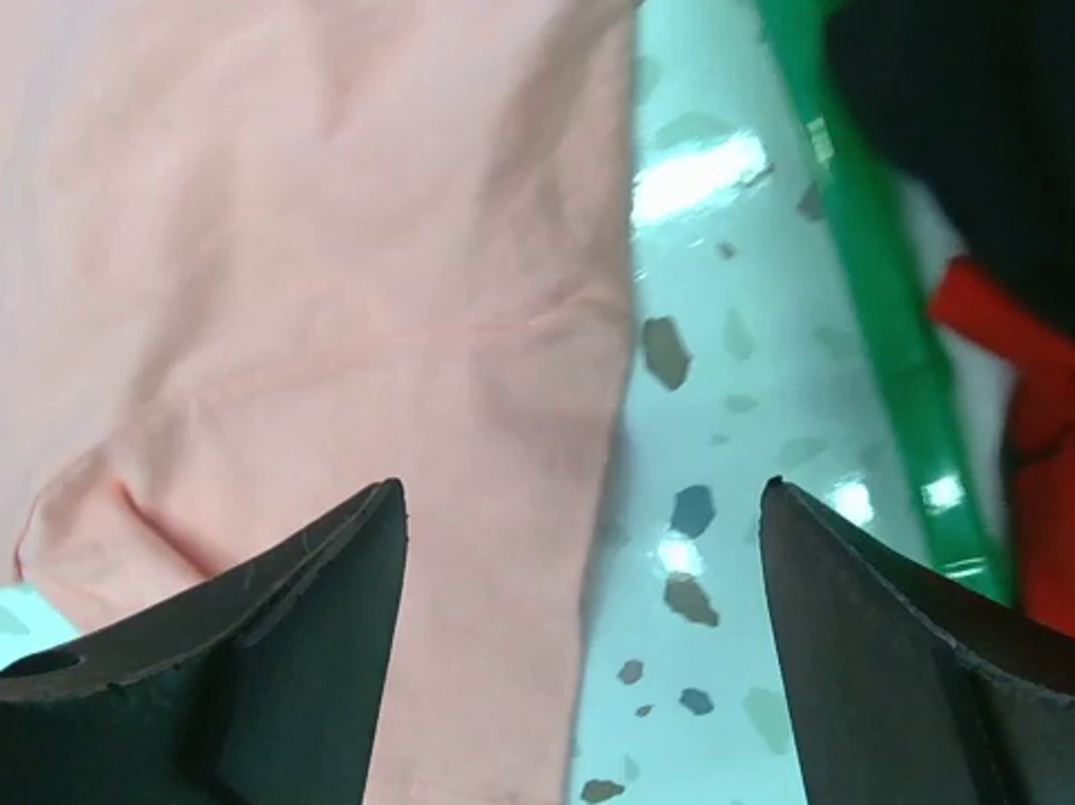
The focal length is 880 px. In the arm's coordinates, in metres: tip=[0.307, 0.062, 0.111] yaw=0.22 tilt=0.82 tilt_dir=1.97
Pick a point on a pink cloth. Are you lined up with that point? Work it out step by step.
Pink cloth: at (246, 146)
Where the gripper would land, going straight down: (649, 437)
Error right in the image ≈ -0.119 m
Error up in the image ≈ 0.084 m
Image right, in the arm's axes = (cos(yaw), sin(yaw)) = (cos(0.22), sin(0.22)) = (0.976, 0.218)
Image up, in the arm's axes = (-sin(yaw), cos(yaw)) = (-0.218, 0.976)
Move = error right * image right + error up * image up = -0.119 * (0.976, 0.218) + 0.084 * (-0.218, 0.976) = (-0.134, 0.056) m
Goal = tip + move = (0.307, 0.062) + (-0.134, 0.056) = (0.173, 0.118) m
Distance to move = sqrt((-0.134)^2 + 0.056^2) = 0.145 m
Lined up (within 0.02 m)? 0.145 >= 0.02, so no
